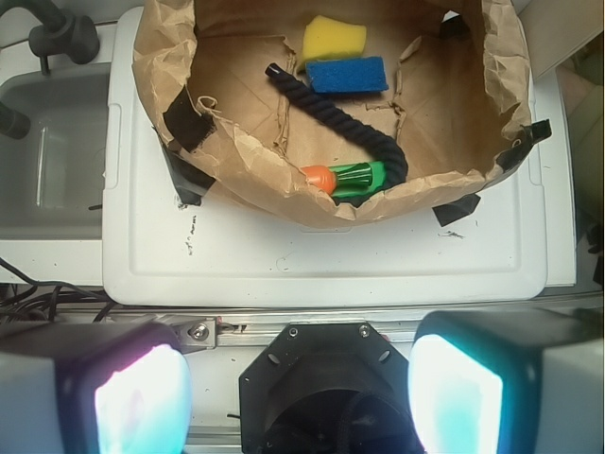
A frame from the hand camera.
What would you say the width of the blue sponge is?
1.2 in
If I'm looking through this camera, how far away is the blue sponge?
10.4 in
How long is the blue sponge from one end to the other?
2.7 in
